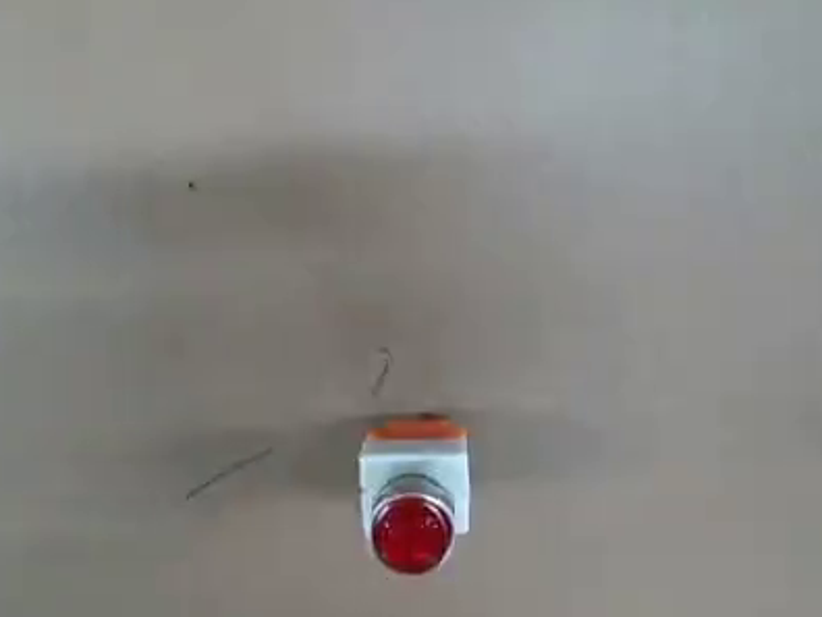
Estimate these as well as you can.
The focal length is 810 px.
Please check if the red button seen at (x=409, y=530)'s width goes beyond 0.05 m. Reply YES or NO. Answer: NO
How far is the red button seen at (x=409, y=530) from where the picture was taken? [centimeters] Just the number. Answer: 24.7
